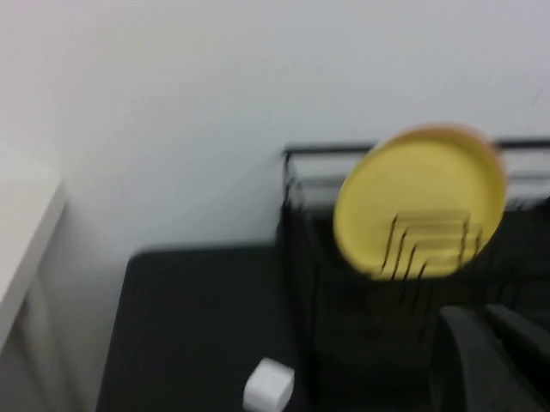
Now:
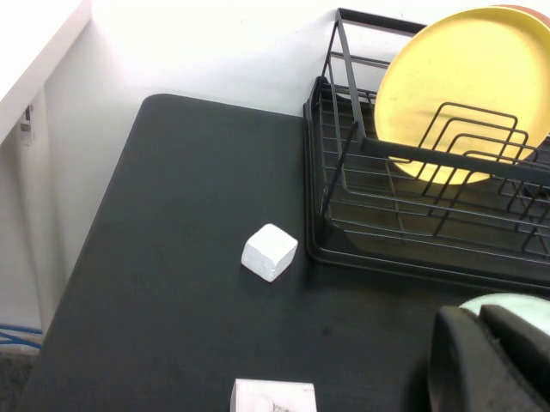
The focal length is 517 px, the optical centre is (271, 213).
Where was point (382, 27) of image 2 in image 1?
[327, 155]
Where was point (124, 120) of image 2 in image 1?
[111, 282]
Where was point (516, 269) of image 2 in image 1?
hidden
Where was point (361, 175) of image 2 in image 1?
[338, 294]
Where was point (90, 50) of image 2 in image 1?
[70, 229]
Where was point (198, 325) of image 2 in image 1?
out of view
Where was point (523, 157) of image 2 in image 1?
[482, 247]
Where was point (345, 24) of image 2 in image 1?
[293, 159]
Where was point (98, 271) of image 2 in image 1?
out of view
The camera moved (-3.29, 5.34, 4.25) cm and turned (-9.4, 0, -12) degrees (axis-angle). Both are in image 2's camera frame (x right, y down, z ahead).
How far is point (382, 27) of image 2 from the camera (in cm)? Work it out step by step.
In image 1: (327, 155)
Lens distortion: small
Without the rotation = (327, 155) rotated by (9.4, 0, 12) degrees = (349, 81)
Disparity in y = 81 - 27 = 54 px
Pixels from centre = 81 - 213 = -132 px
Depth = (focal length * move down - pixels from centre * move ahead) / disparity = (517 * 5.34 - (-132) * 4.25) / 54 = (2760.78 - (-561)) / 54 = 3321.78 / 54 = 61.5 cm
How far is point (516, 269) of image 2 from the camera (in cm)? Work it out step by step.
In image 1: hidden, so can't triangulate
Depth ≈ 51.0 cm
